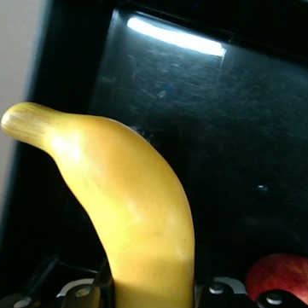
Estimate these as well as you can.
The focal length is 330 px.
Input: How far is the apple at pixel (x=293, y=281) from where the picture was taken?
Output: 22.5 centimeters.
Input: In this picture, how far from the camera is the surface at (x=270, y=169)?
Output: 26.3 centimeters.
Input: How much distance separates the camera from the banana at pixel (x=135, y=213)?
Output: 13.0 centimeters.
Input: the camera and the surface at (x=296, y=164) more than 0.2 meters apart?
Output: Yes.
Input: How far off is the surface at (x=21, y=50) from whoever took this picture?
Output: 25.4 centimeters.
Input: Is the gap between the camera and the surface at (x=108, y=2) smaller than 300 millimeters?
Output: Yes.
